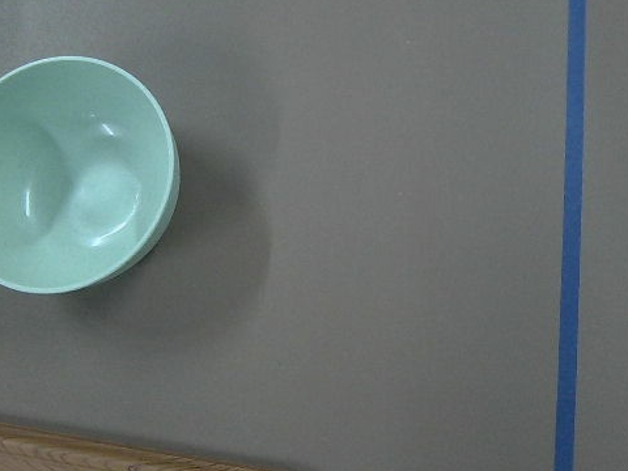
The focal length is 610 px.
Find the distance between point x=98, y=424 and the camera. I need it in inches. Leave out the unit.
14.5
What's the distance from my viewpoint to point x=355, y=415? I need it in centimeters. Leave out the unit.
35.0
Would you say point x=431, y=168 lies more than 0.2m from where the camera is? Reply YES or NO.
YES
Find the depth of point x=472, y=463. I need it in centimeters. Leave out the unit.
33.6
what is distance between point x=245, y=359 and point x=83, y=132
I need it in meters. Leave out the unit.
0.172
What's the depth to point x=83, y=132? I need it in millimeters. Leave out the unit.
383
